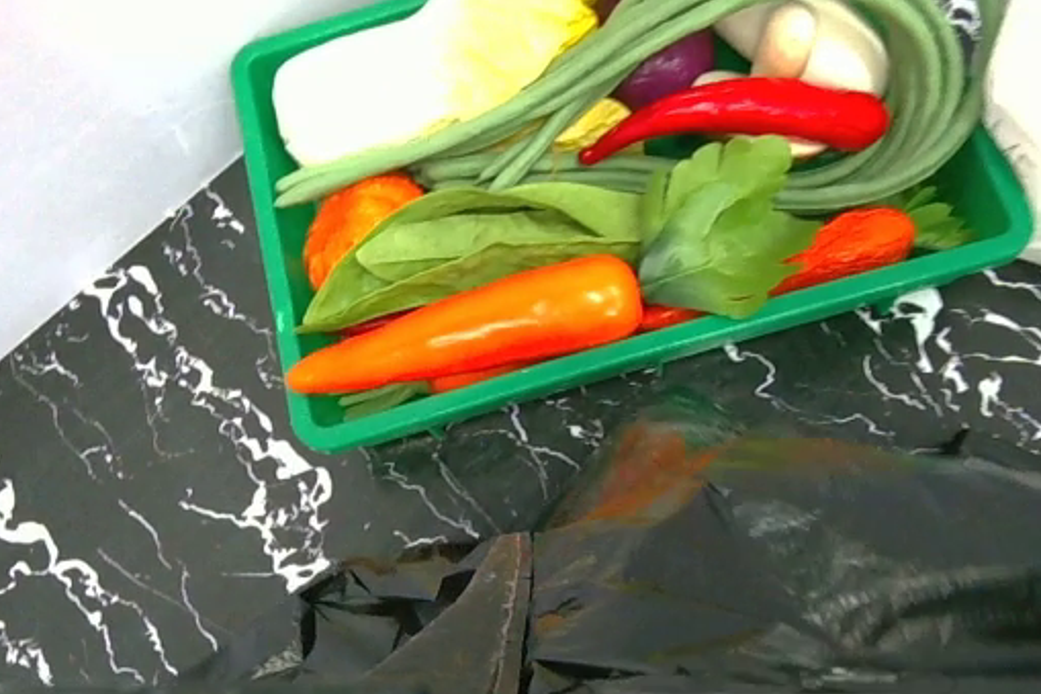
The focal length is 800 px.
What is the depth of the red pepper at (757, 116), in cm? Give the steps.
Real span ≈ 13.8 cm
Edge pixels: (620, 124), (886, 109)
Span in the image = sqrt((886 - 620)^2 + (124 - 109)^2) = 266 px
Distance from the camera = focal length * real span / span in the image = 800 * 13.8 / 266 = 41.5 cm
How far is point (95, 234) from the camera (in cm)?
47.9
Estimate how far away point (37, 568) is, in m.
0.46
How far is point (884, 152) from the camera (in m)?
0.41
